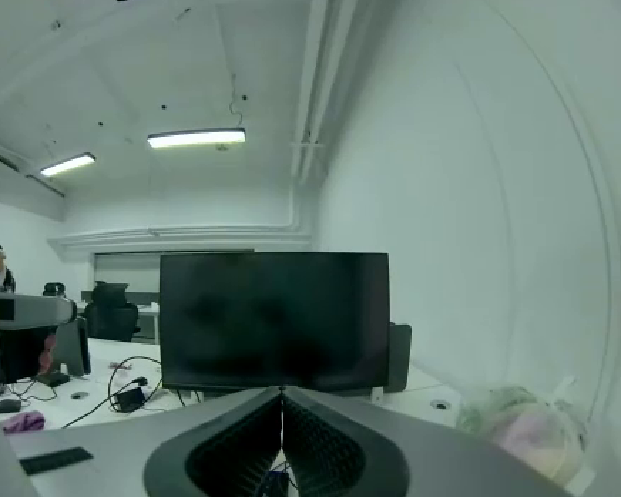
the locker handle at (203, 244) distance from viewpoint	not in frame
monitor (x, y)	(272, 319)
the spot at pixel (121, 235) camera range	3.1 m
